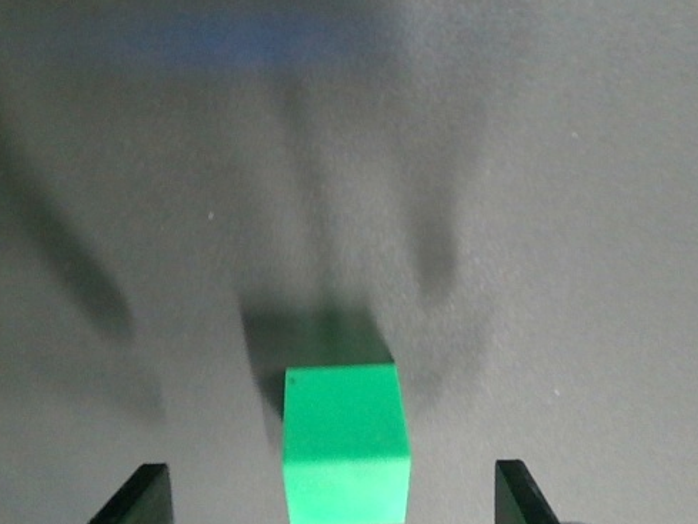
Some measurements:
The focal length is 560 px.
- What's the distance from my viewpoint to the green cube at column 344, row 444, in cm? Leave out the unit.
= 14.9
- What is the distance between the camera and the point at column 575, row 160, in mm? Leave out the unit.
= 132
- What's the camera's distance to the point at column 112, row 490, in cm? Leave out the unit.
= 19.8
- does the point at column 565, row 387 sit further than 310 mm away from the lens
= no
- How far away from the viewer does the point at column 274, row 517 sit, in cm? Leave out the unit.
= 21.4
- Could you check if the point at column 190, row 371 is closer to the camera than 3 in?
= no
